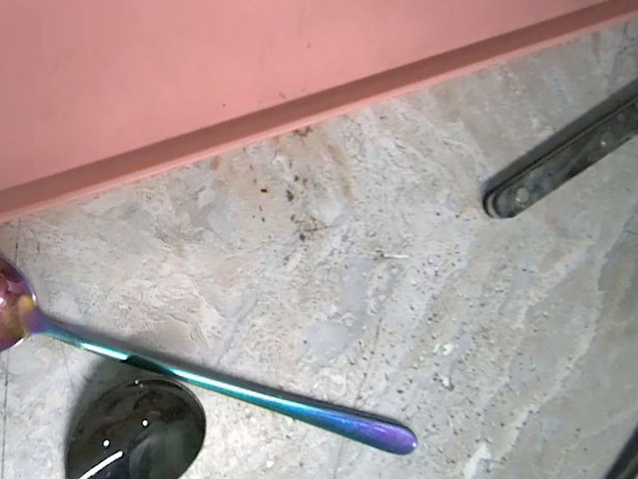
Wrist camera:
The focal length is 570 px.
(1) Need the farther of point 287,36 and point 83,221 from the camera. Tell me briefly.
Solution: Of point 287,36 and point 83,221, the one sitting further away is point 287,36.
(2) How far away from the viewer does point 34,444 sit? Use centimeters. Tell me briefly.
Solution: The distance from the camera to point 34,444 is 18.1 cm.
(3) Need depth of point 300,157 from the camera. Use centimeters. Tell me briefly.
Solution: The z-distance from the camera to point 300,157 is 23.0 cm.
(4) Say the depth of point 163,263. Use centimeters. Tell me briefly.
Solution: Measured from the camera, point 163,263 is 20.3 cm away.
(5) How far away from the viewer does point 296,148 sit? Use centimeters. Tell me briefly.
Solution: From the lens, point 296,148 is about 22.9 cm away.
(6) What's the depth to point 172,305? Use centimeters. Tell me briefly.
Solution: The distance between the lens and point 172,305 is 20.5 cm.
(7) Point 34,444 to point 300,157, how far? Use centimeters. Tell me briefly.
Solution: Between point 34,444 and point 300,157, the distance is 14.1 cm.
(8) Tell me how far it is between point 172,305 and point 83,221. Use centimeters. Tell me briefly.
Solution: Taking depth into account, point 172,305 and point 83,221 are 4.4 cm apart.
